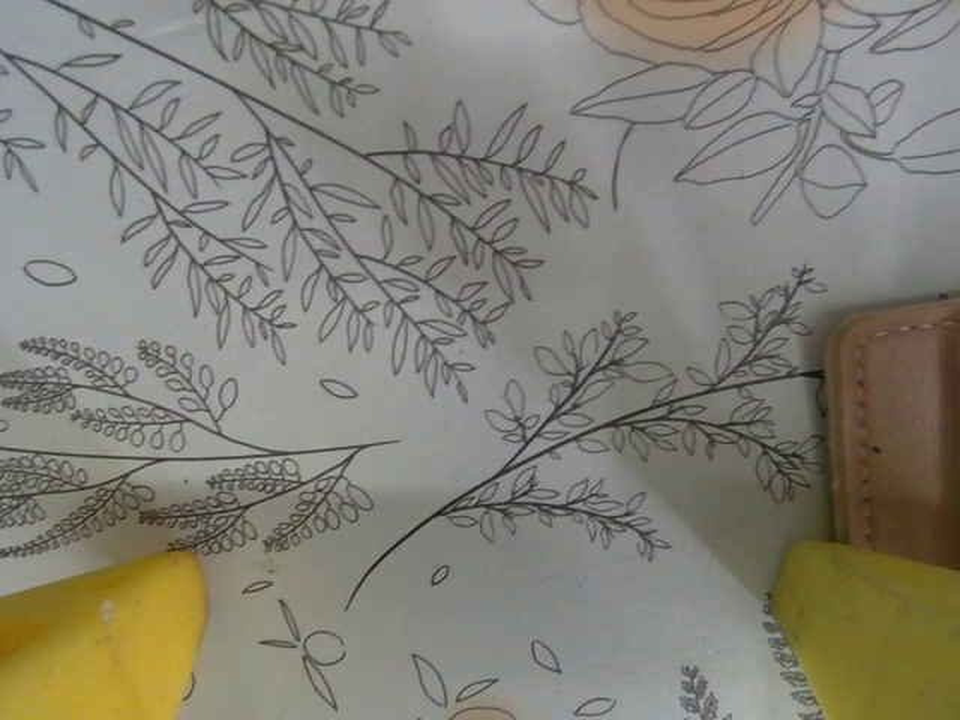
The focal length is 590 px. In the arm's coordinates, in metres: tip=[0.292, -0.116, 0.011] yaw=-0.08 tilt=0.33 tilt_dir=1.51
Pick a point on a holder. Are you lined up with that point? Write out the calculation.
Holder: pixel (900, 435)
Going straight down, the gripper lands at: (496, 574)
Offset right in the picture ≈ 0.060 m
Offset up in the picture ≈ 0.022 m
Picture right, in the arm's axes = (cos(yaw), sin(yaw)) = (cos(-0.08), sin(-0.08)) = (0.997, -0.080)
Picture up, in the arm's axes = (-sin(yaw), cos(yaw)) = (0.080, 0.997)
Move = offset right × picture right + offset up × picture up = 0.060 × (0.997, -0.080) + 0.022 × (0.080, 0.997) = (0.062, 0.017) m
Goal = tip + move = (0.292, -0.116) + (0.062, 0.017) = (0.354, -0.099) m
Distance to move = √(0.062² + 0.017²) = 0.064 m
Lined up (within 0.02 m)? 0.064 ≥ 0.02, so no
